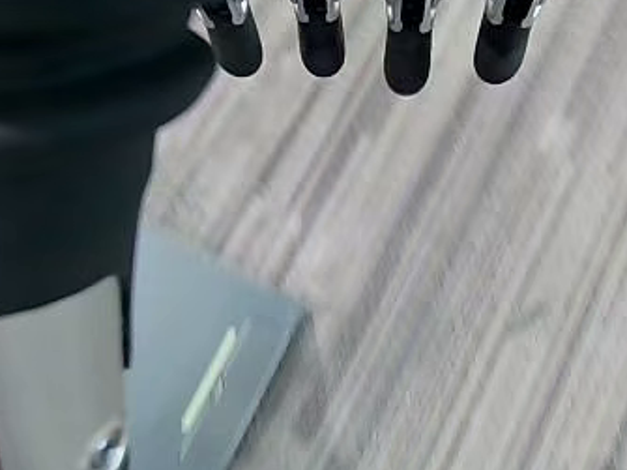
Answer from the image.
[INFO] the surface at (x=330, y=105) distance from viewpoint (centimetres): 76
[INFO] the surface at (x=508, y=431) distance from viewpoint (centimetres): 58
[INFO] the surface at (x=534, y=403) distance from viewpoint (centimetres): 58
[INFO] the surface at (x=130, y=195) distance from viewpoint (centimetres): 7
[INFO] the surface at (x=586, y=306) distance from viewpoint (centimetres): 59
